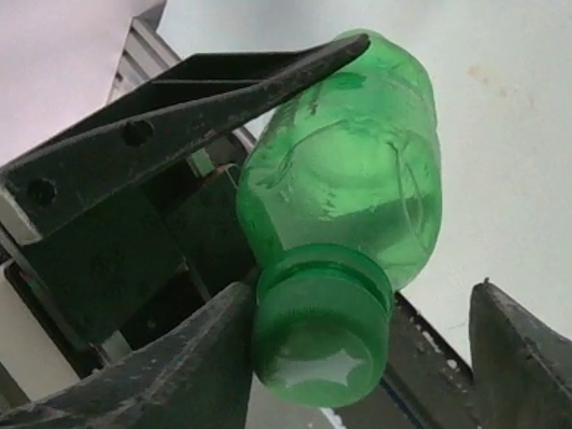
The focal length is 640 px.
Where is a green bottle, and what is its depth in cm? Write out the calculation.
Pixel: (339, 187)
Edges: (239, 218), (441, 218)
Span in pixels = 441 - 239 = 202 px
Actual span ≈ 5.7 cm
Depth = focal length · actual span / span in pixels = 640 · 5.7 / 202 = 18.1 cm
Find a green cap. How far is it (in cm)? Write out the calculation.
Pixel: (326, 295)
Edges: (314, 406), (330, 245)
Span in pixels = √((330 - 314)² + (406 - 245)²) = 162 px
Actual span ≈ 3.5 cm
Depth = focal length · actual span / span in pixels = 640 · 3.5 / 162 = 13.8 cm
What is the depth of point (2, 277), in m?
0.19
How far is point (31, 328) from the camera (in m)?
0.19
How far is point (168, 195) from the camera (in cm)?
23.7
